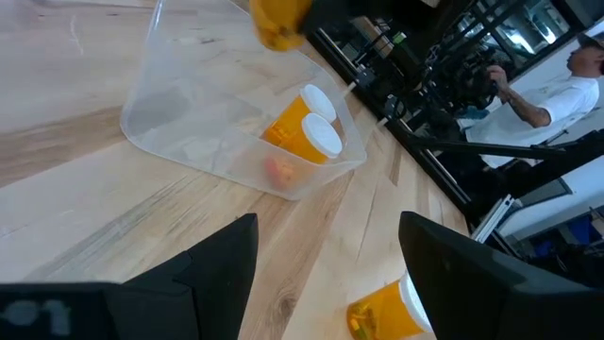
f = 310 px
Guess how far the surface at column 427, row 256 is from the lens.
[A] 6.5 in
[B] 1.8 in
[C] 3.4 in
C
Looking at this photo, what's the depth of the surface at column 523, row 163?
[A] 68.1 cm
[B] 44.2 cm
A
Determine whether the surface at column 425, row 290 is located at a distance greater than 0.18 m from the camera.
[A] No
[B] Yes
A
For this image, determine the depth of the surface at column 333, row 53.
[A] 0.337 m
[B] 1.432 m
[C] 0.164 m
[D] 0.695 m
D
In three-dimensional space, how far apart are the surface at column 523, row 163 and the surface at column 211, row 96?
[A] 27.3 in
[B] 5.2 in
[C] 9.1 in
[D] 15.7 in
A
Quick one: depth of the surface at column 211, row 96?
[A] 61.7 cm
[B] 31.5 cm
B
